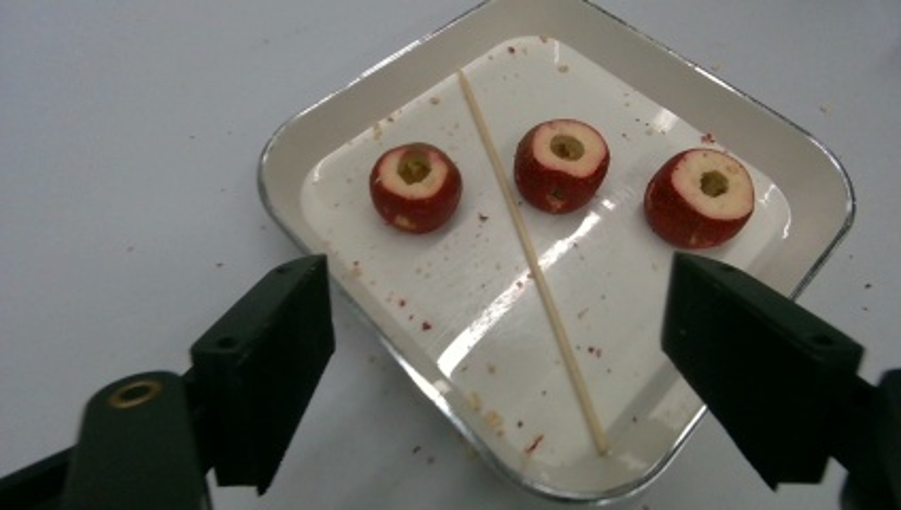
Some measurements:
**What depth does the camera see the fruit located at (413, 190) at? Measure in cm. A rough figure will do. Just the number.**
14

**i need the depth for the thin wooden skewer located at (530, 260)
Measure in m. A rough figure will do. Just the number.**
0.15

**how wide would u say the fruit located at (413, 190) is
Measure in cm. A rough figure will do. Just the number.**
3

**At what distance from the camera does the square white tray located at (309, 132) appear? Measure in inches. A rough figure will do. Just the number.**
6

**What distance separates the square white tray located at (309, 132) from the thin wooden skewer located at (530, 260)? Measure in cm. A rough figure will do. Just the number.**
9

